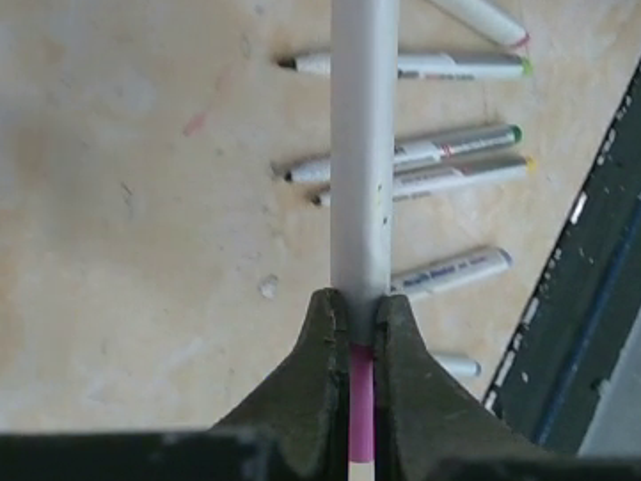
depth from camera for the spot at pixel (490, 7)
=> 0.279 m
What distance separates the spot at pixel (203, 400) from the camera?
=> 0.250 m
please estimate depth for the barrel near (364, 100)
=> 0.129 m
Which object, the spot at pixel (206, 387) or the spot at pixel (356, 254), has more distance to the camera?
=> The spot at pixel (206, 387)
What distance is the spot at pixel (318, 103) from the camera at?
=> 0.250 m
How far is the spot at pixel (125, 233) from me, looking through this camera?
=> 0.216 m
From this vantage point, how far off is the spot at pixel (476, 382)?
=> 0.355 m
